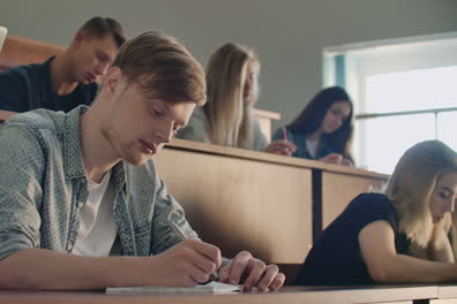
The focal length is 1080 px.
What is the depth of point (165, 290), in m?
1.544
